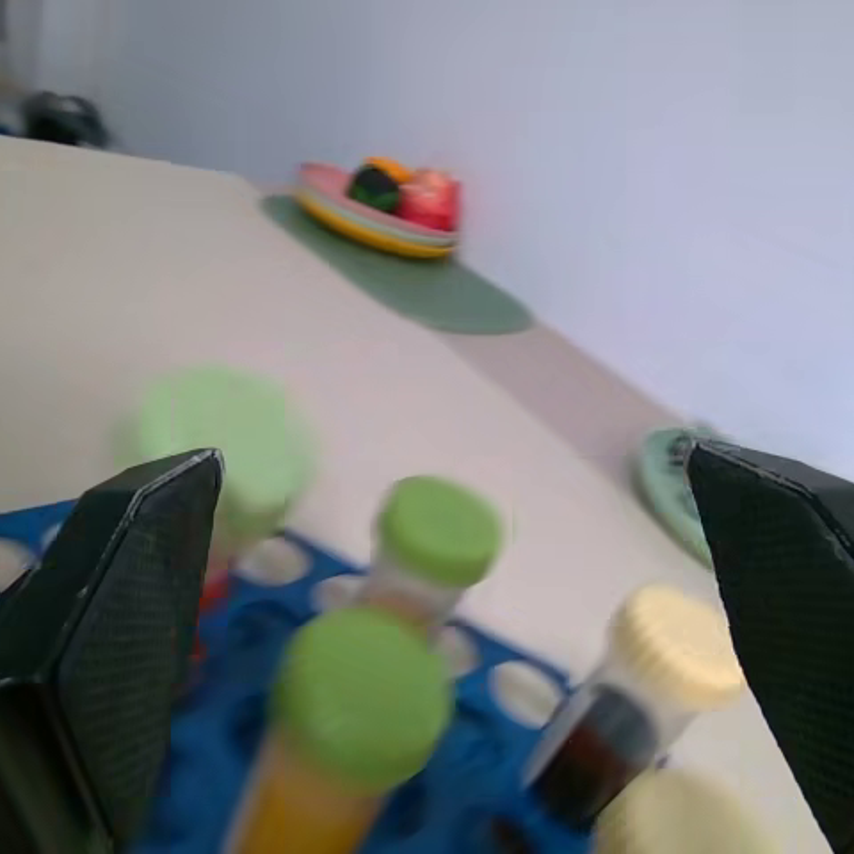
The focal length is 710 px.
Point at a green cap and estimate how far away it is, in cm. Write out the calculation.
Pixel: (360, 701)
Edge pixels: (286, 653), (438, 739)
Apparent span = sqrt((438 - 286)^2 + (739 - 653)^2) = 175 px
Physical span: about 3.3 cm
Depth = focal length * physical span / apparent span = 710 * 3.3 / 175 = 13.4 cm
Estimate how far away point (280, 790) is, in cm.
13.8
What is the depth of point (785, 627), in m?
0.076
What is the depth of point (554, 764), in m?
0.207
